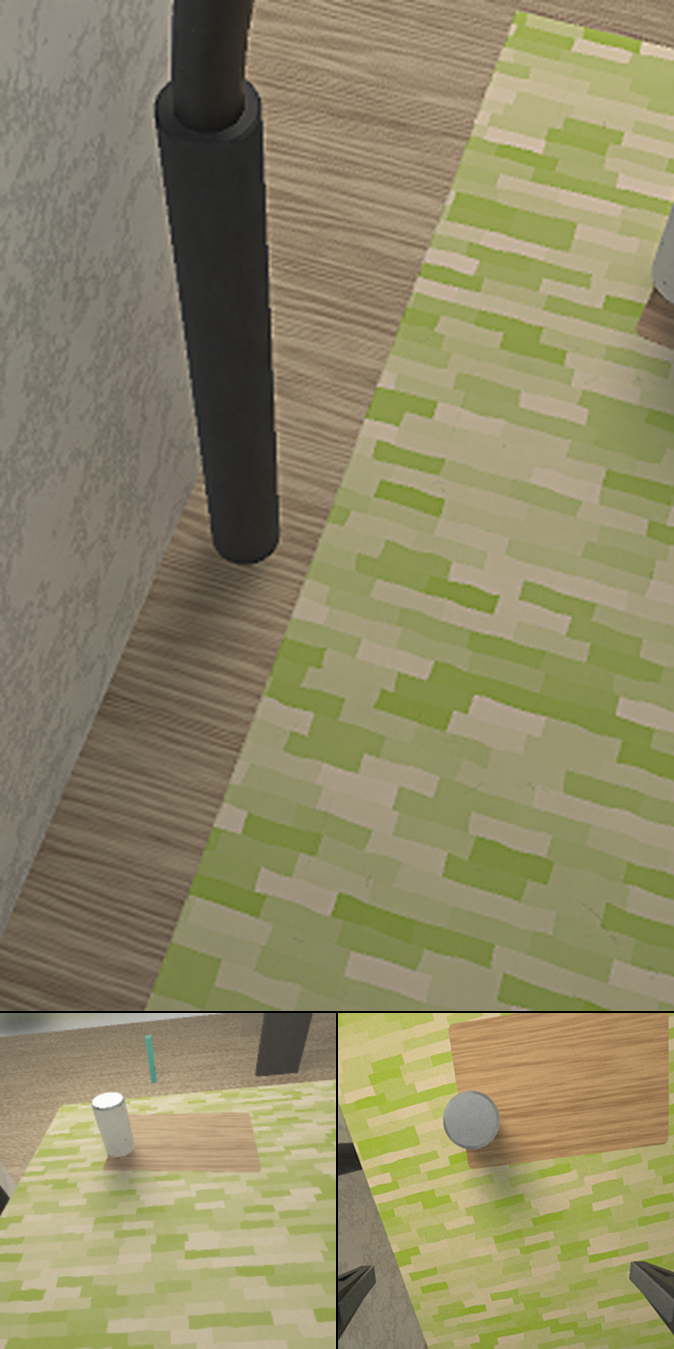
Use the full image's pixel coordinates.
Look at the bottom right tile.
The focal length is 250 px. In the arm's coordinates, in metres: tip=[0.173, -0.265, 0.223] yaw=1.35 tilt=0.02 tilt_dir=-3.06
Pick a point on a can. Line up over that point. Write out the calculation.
Can: pixel (471, 1120)
Going straight down, the gripper lands at: (495, 1170)
Error right in the picture: about -0.027 m
Error up in the picture: about 0.073 m
Picture right, in the arm's axes = (cos(yaw), sin(yaw)) = (cos(1.35), sin(1.35)) = (0.219, 0.976)
Picture up, in the arm's axes = (-sin(yaw), cos(yaw)) = (-0.976, 0.219)
Move = error right * picture right + error up * picture up = -0.027 * (0.219, 0.976) + 0.073 * (-0.976, 0.219) = (-0.077, -0.010) m
Goal = tip + move = (0.173, -0.265) + (-0.077, -0.010) = (0.096, -0.275) m
Length of the move = sqrt((-0.077)^2 + (-0.010)^2) = 0.078 m
Lined up before moving (within 0.02 m)? 0.078 >= 0.02, so no
